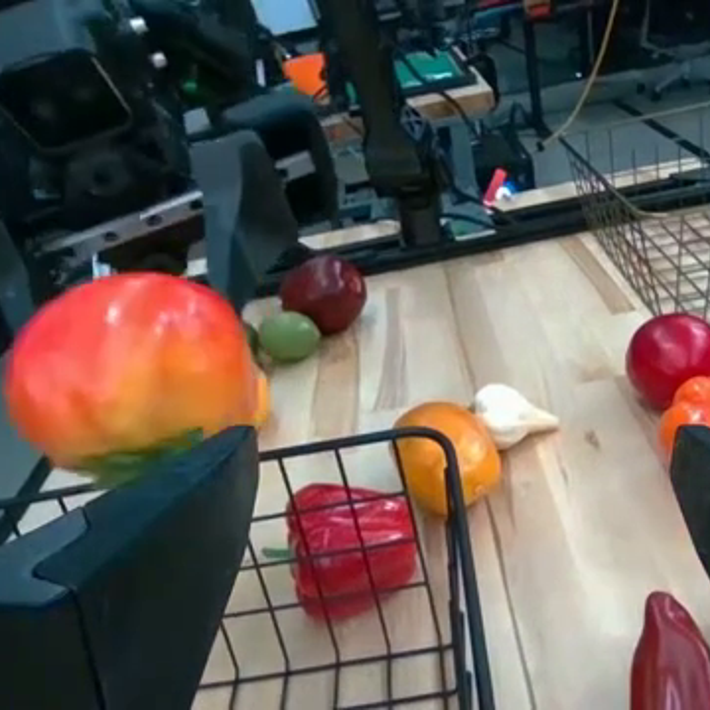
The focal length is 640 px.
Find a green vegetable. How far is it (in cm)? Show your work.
Location: (286, 332)
Opposite edges: (259, 337), (320, 337)
Apparent span = 320 − 259 = 61 px
Actual span ≈ 5.8 cm
Depth = focal length × actual span / apparent span = 640 × 5.8 / 61 = 60.9 cm
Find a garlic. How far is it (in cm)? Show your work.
Location: (513, 421)
Opposite edges: (495, 384), (527, 433)
Apparent span = √((527 − 495)² + (433 − 384)²) = 59 px
Actual span ≈ 4.1 cm
Depth = focal length × actual span / apparent span = 640 × 4.1 / 59 = 44.5 cm
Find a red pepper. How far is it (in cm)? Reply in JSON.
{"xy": [671, 679], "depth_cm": 26.9}
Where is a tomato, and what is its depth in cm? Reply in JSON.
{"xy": [133, 373], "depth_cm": 18.3}
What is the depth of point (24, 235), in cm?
27.2
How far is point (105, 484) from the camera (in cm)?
19.5
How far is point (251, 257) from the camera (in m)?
0.259
